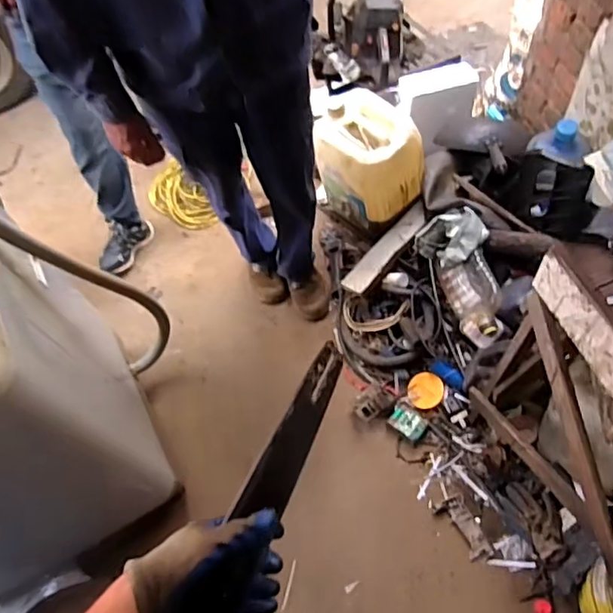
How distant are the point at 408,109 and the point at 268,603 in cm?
157.8

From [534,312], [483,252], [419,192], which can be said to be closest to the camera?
[534,312]

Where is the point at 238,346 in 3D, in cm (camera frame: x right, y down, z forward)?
(-19.8, 12.2, 168.3)

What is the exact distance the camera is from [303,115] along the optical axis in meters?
1.177

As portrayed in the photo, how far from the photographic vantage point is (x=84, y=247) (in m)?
2.060

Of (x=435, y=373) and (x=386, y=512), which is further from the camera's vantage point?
(x=435, y=373)

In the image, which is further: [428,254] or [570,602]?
[428,254]

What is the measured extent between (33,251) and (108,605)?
0.854m

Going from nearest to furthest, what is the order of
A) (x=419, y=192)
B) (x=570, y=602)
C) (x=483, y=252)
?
1. (x=570, y=602)
2. (x=483, y=252)
3. (x=419, y=192)

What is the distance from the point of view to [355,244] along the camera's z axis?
177.7cm

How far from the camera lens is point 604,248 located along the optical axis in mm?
743

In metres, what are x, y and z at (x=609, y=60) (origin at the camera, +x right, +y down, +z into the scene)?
(0.751, -0.606, 1.374)

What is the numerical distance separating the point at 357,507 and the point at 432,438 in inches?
10.65

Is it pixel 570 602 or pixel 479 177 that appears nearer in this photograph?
pixel 570 602

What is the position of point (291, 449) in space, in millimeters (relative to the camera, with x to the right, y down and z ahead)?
(-16, 160, 613)

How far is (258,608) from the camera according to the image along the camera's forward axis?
52.7 cm

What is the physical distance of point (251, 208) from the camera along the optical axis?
1572mm

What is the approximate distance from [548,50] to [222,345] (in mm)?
1276

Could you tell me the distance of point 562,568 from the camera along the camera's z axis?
1218mm

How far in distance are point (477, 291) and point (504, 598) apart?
779 millimetres

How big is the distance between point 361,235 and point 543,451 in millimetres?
856

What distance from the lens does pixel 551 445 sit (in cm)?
131.1

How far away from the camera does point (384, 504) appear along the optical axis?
4.539 feet
